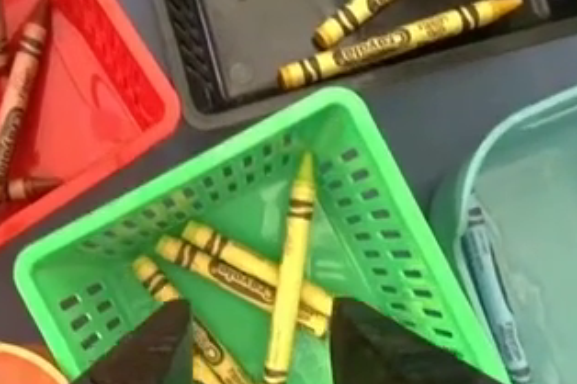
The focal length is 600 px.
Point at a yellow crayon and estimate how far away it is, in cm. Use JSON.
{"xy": [475, 15], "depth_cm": 21.4}
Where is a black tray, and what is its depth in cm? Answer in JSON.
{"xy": [241, 11], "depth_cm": 22.2}
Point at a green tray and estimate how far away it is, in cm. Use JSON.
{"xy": [377, 259], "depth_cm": 20.6}
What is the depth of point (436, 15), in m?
0.219
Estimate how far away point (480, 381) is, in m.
0.072
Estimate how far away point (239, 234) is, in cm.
22.5
